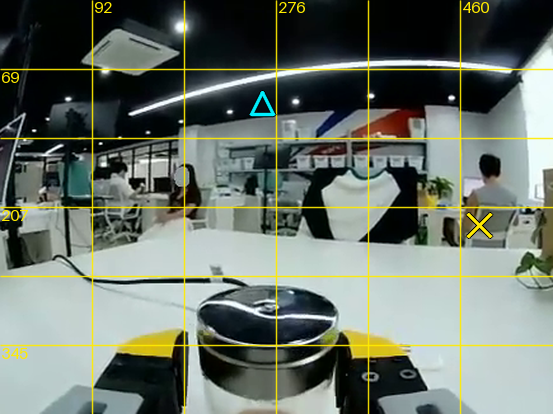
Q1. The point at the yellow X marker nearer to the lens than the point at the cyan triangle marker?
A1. Yes

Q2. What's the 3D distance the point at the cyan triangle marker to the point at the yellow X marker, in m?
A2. 4.60

